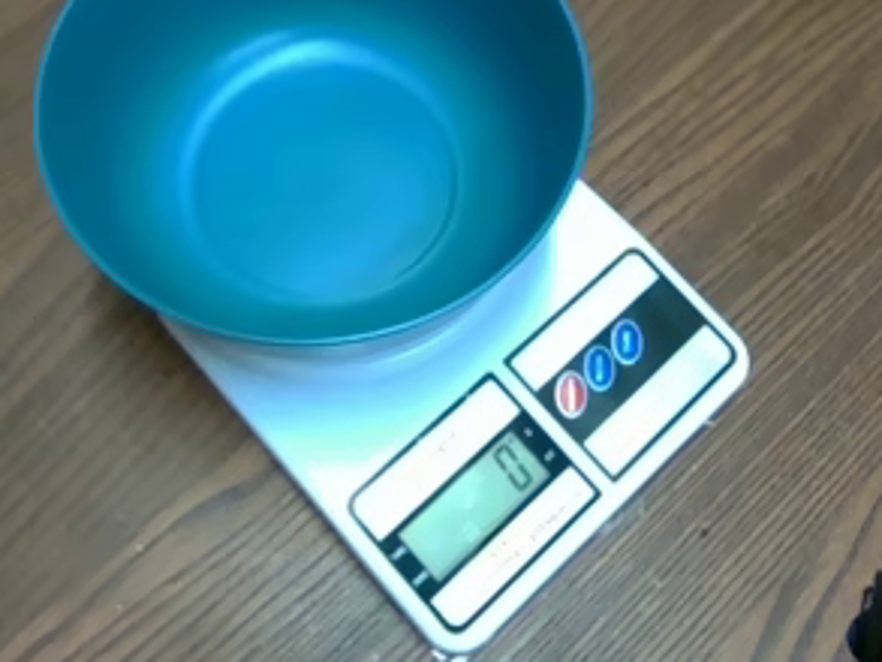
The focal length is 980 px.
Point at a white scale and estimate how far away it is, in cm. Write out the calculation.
Position in the image: (474, 431)
Endpoints: (312, 497), (634, 231)
Apparent span = √((634 − 312)² + (497 − 231)²) = 418 px
True span ≈ 15.1 cm
Distance from the camera = focal length × true span / apparent span = 980 × 15.1 / 418 = 35.4 cm
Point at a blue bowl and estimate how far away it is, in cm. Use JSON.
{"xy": [314, 82], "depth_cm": 36.9}
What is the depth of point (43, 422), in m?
0.351
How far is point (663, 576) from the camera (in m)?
0.333
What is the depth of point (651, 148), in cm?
40.7
